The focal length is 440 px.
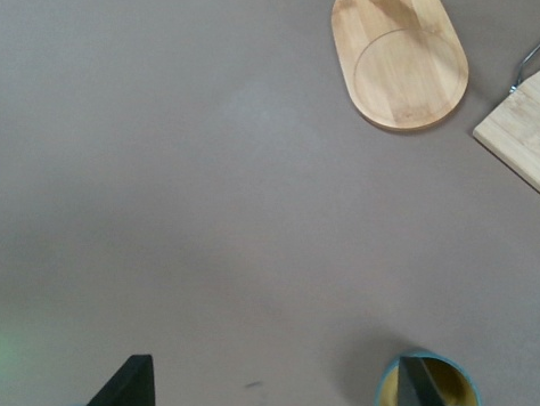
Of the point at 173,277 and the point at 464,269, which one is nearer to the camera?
the point at 464,269

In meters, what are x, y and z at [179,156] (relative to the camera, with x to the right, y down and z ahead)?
(-0.111, -0.057, 0.562)

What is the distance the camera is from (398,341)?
0.439 m

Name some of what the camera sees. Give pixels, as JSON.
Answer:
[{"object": "cup", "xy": [448, 389]}]

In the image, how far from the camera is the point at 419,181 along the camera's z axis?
1.562ft

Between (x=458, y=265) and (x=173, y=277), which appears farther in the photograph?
(x=173, y=277)

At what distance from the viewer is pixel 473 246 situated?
444mm

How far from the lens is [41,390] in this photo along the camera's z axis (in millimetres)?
529

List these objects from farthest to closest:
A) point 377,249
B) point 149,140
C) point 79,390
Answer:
point 149,140 → point 79,390 → point 377,249

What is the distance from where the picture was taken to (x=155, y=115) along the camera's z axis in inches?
23.11

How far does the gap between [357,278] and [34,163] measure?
0.456m

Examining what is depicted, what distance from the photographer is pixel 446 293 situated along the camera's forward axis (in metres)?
0.439

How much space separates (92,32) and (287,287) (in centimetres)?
46.2

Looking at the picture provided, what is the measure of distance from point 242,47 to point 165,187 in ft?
0.675

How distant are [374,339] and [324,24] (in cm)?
38.4

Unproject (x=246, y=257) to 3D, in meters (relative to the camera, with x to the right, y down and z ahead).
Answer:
(-0.026, 0.062, 0.505)

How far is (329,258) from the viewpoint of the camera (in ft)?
1.575

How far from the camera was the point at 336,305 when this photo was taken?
46.5 centimetres
